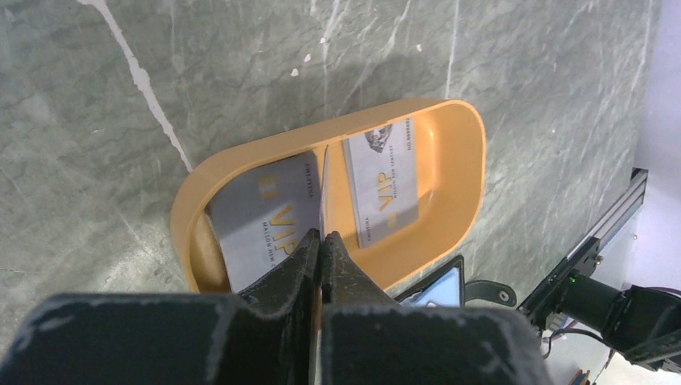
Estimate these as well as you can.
deeper object, the point at column 389, row 101 vs the point at column 580, row 126:
point at column 580, row 126
the point at column 625, row 318 distance from lens (centimetres):
42.1
larger camera distance the point at column 297, row 54 or the point at column 360, row 82:
point at column 360, row 82
the point at column 332, row 135 depth estimate (centimetres):
15.9
the point at column 419, row 131 depth value (centimetres):
23.9
direct distance the point at column 297, row 54–the point at column 580, row 126 (centimetres):
37.2
range the point at column 419, row 131 to the point at column 625, row 318 (centimetres):
39.8
